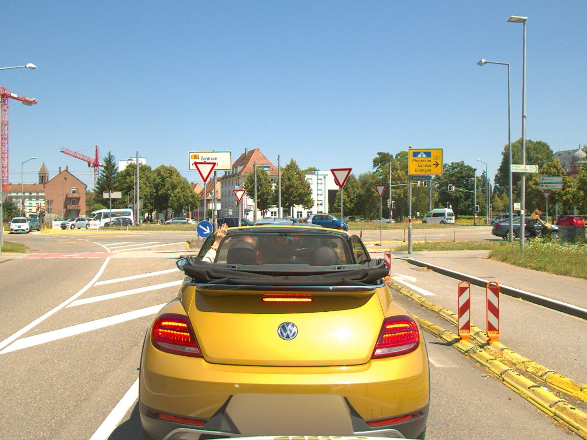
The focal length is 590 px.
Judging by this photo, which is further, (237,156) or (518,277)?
(237,156)

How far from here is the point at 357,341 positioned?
10.7 feet

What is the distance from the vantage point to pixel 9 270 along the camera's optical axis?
19363 millimetres

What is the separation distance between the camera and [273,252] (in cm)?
463

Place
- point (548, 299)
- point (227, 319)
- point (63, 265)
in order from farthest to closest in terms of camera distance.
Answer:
point (63, 265) → point (548, 299) → point (227, 319)

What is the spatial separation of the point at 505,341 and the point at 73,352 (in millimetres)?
5316

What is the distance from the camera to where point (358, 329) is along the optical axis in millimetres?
3344

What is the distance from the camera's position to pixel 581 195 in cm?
2423

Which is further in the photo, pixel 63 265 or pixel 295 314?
pixel 63 265

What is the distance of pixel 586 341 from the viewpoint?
764cm

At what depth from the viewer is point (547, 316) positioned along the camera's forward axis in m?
9.63

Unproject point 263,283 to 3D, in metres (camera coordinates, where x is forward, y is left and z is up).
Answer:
(3.67, 0.18, -0.38)

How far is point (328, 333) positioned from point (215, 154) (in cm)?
2264

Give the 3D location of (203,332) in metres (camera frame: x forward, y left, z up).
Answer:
(3.34, 0.51, -0.60)

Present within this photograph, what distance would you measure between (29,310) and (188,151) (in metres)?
15.3

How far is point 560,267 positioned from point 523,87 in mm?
8066

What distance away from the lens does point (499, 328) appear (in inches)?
322

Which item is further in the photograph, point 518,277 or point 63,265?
point 63,265

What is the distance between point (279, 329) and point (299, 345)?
14 centimetres

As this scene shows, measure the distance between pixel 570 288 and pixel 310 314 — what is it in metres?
10.4

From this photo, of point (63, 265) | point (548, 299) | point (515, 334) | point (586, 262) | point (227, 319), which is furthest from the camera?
point (63, 265)

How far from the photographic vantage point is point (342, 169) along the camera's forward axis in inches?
848

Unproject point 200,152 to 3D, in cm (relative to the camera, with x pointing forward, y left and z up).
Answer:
(2534, 400, 276)
